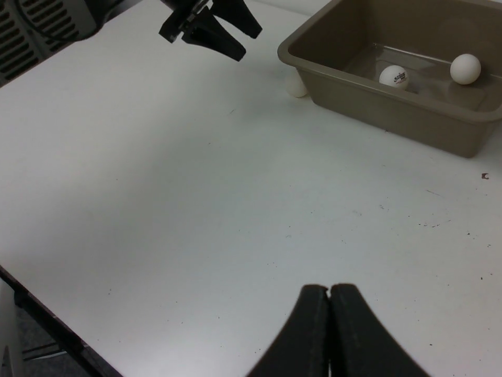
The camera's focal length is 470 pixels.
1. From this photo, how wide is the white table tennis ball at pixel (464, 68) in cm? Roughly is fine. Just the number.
4
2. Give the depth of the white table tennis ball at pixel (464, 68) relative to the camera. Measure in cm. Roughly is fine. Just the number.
64
